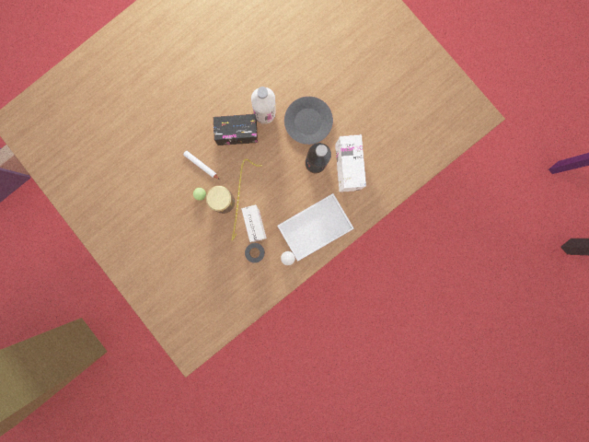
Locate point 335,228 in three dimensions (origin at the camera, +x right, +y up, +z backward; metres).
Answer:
(0.128, -0.024, -1.222)

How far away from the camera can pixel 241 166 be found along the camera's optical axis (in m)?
1.22

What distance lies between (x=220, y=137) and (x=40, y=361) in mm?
1270

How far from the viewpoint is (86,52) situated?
1220 mm

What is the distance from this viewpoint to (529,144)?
2190mm

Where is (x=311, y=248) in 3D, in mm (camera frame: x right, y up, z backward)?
(53, -84, -1216)

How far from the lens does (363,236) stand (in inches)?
83.80

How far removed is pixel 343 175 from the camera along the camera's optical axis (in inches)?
44.78

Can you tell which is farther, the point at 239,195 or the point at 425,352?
the point at 425,352

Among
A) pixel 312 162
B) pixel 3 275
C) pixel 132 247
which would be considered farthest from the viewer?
pixel 3 275

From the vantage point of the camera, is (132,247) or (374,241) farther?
(374,241)

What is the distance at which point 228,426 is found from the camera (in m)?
2.05

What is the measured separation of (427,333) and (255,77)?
63.43 inches

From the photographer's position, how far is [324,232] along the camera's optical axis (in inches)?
48.04

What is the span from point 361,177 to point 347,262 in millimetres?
1045

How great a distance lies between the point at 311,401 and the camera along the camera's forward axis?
207.5 centimetres

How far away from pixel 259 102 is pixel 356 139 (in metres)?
0.30
